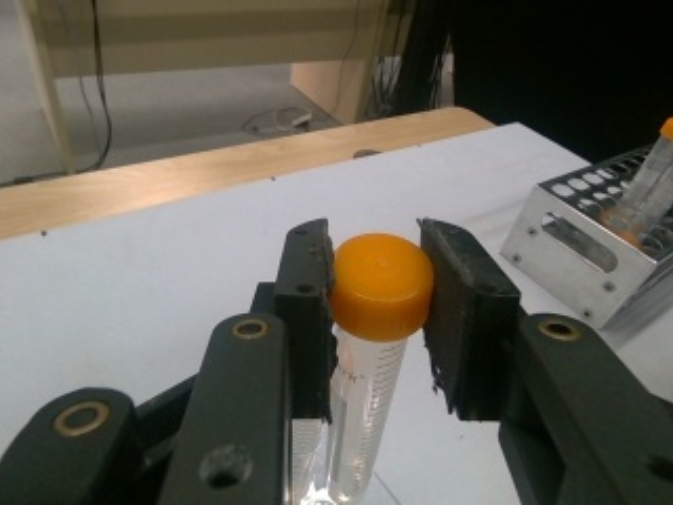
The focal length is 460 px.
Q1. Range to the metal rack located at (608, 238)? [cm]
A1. The camera is 33 cm from the metal rack located at (608, 238).

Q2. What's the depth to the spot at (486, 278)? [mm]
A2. About 80 mm.

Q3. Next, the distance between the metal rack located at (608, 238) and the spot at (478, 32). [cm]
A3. approx 127 cm

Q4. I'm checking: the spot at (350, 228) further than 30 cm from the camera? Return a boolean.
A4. true

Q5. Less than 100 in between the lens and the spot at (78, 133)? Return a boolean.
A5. true

